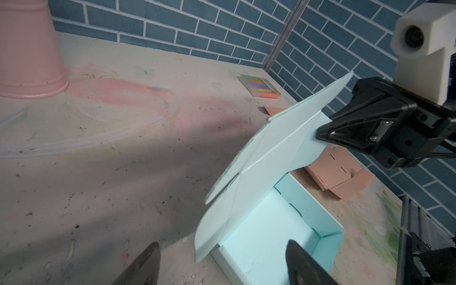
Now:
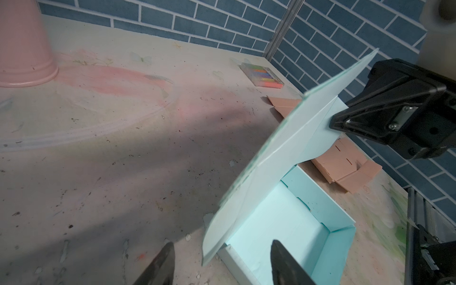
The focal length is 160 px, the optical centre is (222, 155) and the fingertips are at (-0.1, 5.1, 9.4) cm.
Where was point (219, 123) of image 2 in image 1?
[217, 132]
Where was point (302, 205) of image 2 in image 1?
[294, 211]
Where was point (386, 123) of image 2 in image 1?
[367, 135]
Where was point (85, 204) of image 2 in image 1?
[90, 207]
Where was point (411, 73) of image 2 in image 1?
[387, 90]
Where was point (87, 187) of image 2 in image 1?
[93, 190]
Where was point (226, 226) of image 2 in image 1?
[216, 227]
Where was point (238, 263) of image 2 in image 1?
[230, 264]
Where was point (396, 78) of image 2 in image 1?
[373, 95]
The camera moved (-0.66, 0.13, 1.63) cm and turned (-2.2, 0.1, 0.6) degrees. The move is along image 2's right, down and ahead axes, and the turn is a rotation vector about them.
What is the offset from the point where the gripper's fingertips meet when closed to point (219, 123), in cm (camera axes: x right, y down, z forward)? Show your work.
Same point in image 1: (217, 132)
Lens distortion: small
Corrected for the turn = (217, 132) rotated by (2.2, -0.1, -0.6) degrees = (216, 126)
Shift in x = 216 − 219 = -3 px, too small to triangulate
Depth ≈ 32.4 cm
Right of the camera ≈ -0.5 cm
Down from the camera ≈ -6.0 cm
Offset = (right, down, depth) − fingertips = (-0.5, -6.0, 32.4) − (-0.1, 5.1, 9.4) = (-0.4, -11.1, 23.0) cm
Would closing now pinch that exact spot? no
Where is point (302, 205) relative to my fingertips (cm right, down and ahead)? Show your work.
Same point in image 1: (294, 211)
Lens distortion: small
Corrected for the turn = (294, 211) rotated by (2.2, -0.1, -0.6) degrees = (293, 203)
Shift in x = 293 − 302 = -9 px, too small to triangulate
Depth ≈ 27.3 cm
Right of the camera ≈ 13.7 cm
Down from the camera ≈ 8.0 cm
Offset = (right, down, depth) − fingertips = (13.7, 8.0, 27.3) − (-0.1, 5.1, 9.4) = (13.8, 2.9, 17.9) cm
Would closing now pinch that exact spot? no
